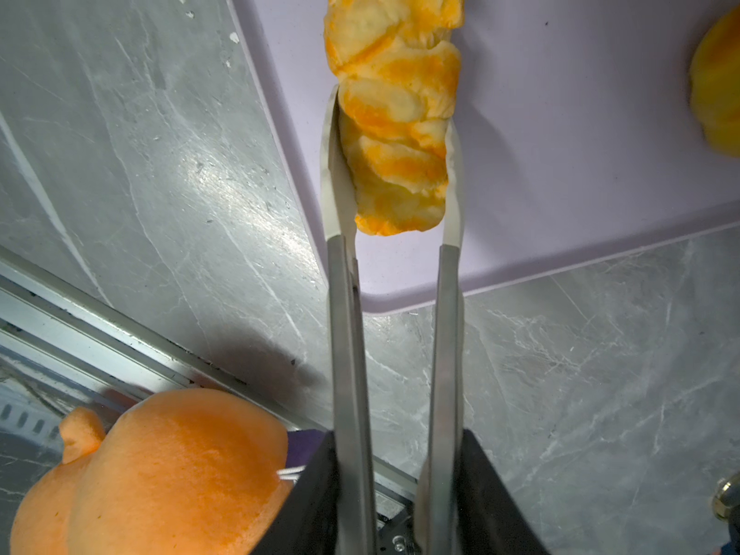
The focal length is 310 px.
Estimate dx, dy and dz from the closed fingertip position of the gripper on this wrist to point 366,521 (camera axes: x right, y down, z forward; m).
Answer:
(-0.008, 0.005, -0.022)

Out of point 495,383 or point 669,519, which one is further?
point 669,519

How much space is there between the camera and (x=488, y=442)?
0.894 ft

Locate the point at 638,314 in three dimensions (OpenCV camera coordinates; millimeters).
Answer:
(205, 27, 221)

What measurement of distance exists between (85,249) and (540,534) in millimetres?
466

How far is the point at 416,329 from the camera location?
0.748 feet

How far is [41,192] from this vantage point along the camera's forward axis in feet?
0.642

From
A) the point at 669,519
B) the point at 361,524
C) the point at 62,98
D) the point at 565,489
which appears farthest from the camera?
the point at 669,519

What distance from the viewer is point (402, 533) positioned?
0.310 metres

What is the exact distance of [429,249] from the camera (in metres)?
0.201

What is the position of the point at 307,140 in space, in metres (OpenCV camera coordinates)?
(-0.034, -0.073, 0.177)

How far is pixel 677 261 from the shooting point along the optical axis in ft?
0.668

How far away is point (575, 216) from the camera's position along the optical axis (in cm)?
19.0

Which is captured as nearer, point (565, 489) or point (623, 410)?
point (623, 410)

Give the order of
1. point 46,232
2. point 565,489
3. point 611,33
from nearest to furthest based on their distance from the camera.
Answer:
point 611,33 < point 46,232 < point 565,489

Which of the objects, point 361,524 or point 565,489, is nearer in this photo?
point 361,524

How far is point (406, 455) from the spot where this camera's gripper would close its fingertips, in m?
0.211

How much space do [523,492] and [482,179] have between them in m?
0.291

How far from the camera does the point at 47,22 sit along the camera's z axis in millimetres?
163

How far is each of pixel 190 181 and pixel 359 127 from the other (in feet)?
0.390

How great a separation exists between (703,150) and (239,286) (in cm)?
30.5

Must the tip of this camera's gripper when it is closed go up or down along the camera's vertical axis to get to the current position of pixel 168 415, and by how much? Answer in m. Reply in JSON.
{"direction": "down", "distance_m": 0.024}

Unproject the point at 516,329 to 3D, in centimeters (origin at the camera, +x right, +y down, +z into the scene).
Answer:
(11.1, 3.6, 22.7)

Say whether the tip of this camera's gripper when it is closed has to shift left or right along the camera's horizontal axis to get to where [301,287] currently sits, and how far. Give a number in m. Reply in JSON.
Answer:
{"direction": "left", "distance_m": 0.053}

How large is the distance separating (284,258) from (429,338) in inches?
4.57

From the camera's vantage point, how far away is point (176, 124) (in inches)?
7.04

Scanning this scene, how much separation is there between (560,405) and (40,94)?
39.3 cm
